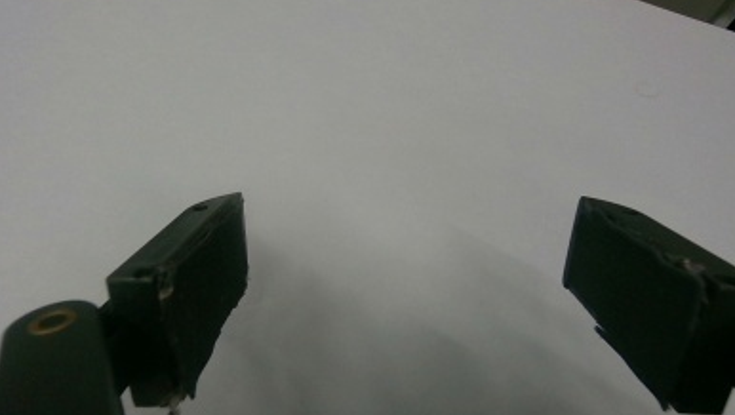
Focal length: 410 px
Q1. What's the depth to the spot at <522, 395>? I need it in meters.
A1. 0.129 m

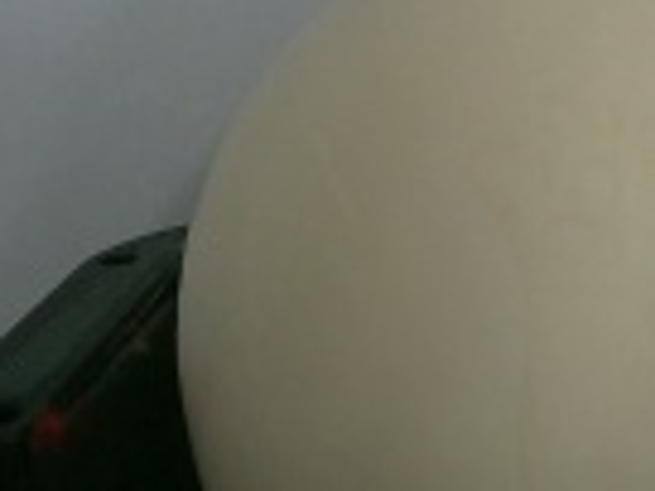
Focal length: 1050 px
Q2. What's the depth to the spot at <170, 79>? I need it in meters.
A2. 0.116 m

